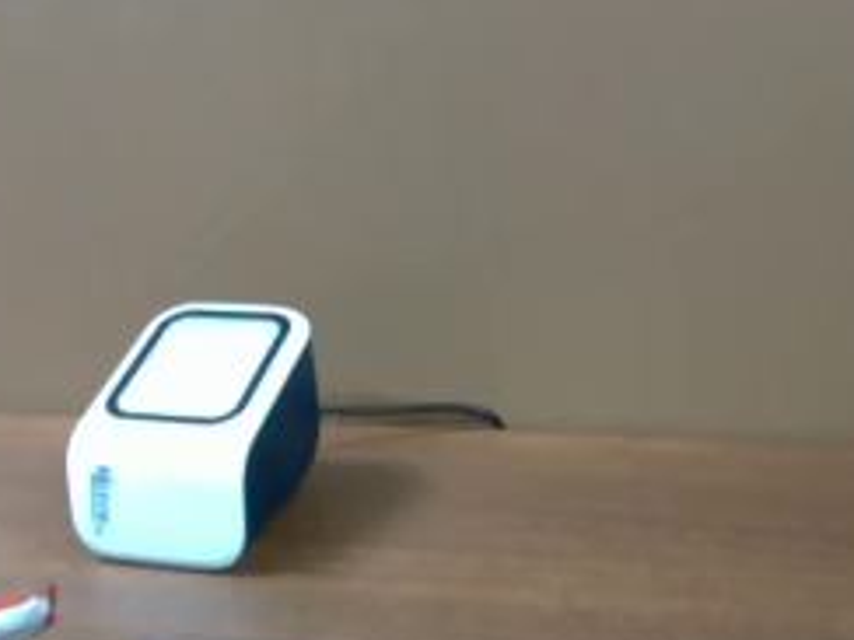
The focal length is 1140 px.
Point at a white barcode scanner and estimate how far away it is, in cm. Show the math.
Pixel: (197, 431)
Edges: (71, 437), (316, 437)
Apparent span = 316 - 71 = 245 px
Actual span ~ 11.2 cm
Depth = focal length * actual span / apparent span = 1140 * 11.2 / 245 = 52.1 cm
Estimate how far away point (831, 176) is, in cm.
55.1
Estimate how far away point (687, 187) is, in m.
0.566
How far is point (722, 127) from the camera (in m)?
0.550
